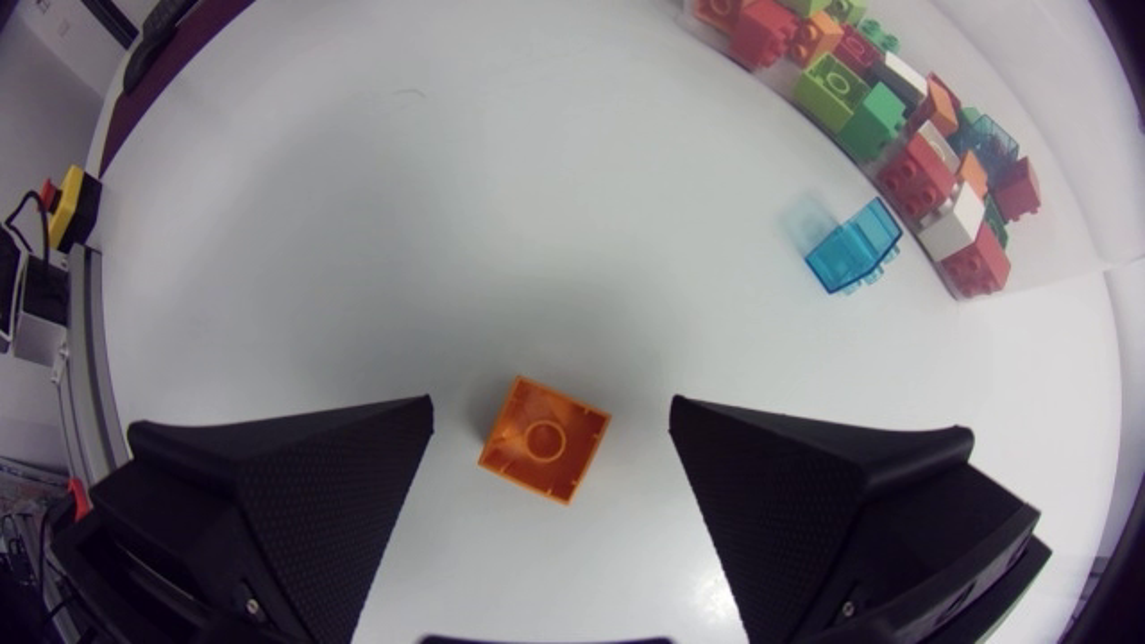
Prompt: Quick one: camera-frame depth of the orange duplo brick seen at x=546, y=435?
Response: 12.2 centimetres

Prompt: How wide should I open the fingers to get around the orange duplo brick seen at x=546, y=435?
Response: 3.1 centimetres

